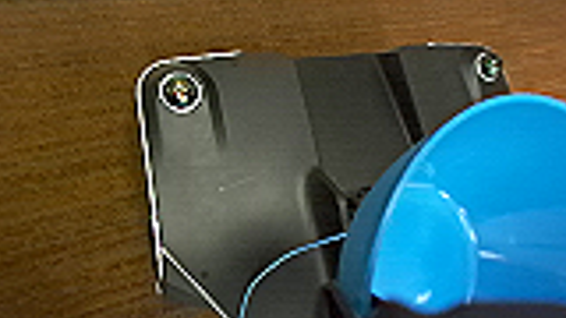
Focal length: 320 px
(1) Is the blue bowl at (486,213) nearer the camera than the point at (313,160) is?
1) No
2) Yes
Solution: 2
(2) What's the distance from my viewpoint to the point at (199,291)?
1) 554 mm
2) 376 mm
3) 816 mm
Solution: 2
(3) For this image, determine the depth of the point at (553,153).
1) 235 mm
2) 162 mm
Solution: 2
